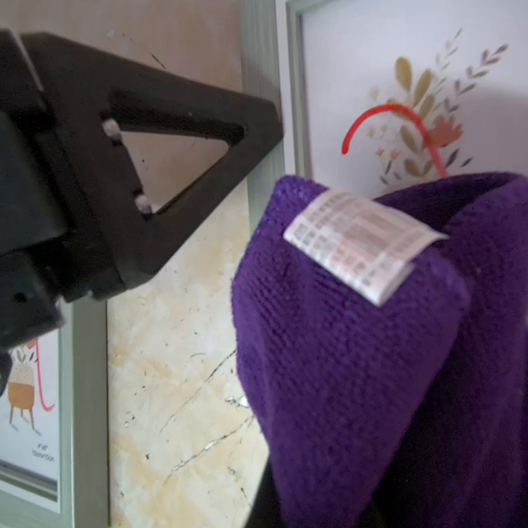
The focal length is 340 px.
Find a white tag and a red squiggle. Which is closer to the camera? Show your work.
White tag: at (353, 235), depth ≈ 7.1 cm
Red squiggle: at (393, 108), depth ≈ 14.3 cm
Comparison: 7.1 < 14.3
Closer: white tag
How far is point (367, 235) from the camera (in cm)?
7.1
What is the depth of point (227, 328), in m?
0.176
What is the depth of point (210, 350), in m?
0.181
